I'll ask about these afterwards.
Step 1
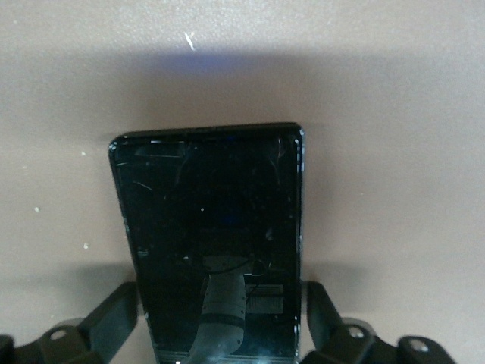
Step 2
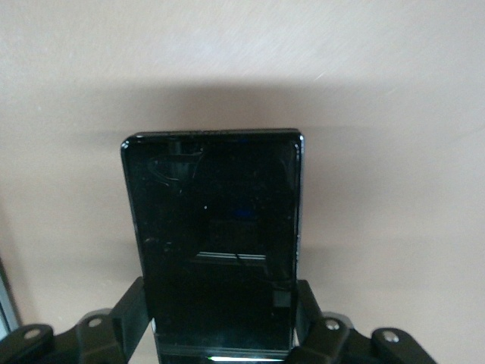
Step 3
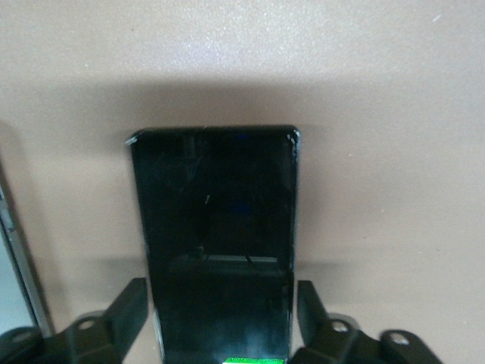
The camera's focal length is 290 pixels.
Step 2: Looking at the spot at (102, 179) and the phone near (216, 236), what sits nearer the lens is the phone near (216, 236).
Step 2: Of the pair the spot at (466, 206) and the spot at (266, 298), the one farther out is the spot at (466, 206).
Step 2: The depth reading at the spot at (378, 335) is 4 inches.
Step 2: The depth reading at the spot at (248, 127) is 6 inches.
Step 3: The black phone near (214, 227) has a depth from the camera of 5 inches.
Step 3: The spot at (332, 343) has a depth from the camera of 4 inches.
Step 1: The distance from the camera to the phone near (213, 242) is 5 inches.
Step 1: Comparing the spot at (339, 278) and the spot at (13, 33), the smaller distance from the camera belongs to the spot at (13, 33).
